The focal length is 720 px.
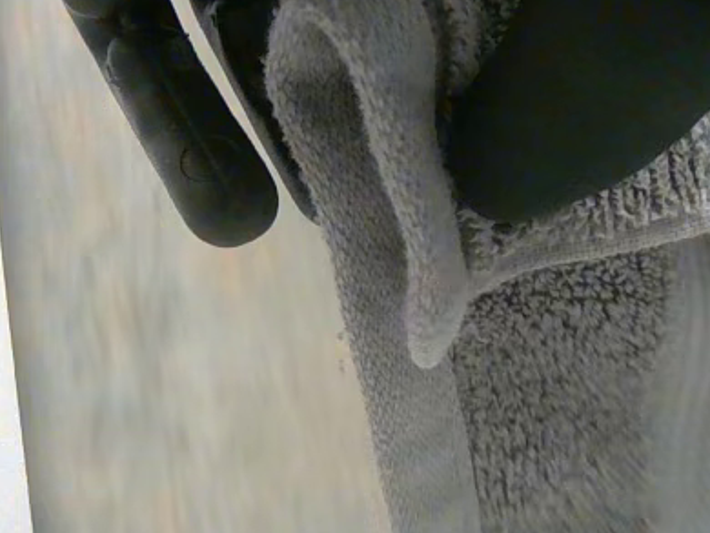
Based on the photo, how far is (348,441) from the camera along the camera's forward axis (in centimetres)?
56.4

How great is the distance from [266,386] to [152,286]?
4.68 inches

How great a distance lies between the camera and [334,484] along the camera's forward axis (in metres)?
0.564

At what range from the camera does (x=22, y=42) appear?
23.14 inches

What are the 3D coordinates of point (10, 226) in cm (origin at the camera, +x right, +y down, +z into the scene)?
(-26.7, -3.2, 58.1)

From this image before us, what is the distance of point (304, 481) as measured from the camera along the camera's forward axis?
0.565 m

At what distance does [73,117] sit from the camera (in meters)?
0.584

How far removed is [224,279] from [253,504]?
0.575ft

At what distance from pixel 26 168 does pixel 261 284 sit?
20.7cm

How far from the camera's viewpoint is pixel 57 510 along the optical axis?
57.3 cm

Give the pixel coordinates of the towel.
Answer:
(659, 393)

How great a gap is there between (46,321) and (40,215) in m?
0.083

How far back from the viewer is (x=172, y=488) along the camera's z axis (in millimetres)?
570

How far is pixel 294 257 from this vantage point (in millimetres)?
571

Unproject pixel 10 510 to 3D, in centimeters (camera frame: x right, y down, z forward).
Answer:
(-24.3, 17.2, 53.7)
